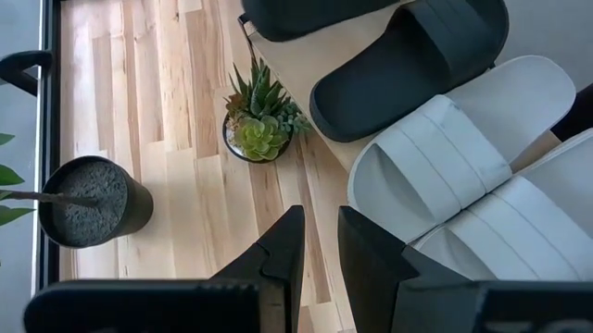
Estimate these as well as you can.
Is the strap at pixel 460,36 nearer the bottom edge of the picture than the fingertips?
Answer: No.
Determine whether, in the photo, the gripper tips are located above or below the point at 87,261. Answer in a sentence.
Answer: The gripper tips appear above the point at 87,261 in the photo.
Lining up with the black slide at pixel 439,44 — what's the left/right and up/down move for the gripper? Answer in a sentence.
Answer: 4.6 inches to the right and 2.7 inches up should do it.
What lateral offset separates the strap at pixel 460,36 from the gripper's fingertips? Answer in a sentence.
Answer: It's 5.5 inches to the right.
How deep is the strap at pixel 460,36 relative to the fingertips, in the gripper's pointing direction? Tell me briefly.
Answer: Close to 8.1 inches.
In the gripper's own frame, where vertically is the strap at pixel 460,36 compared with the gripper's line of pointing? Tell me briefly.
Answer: Should be 3.0 inches up.
